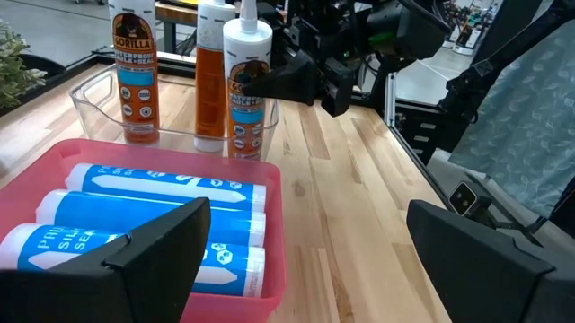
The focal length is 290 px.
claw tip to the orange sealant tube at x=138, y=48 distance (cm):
35
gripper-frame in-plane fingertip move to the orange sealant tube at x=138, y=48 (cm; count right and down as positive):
-20, -7
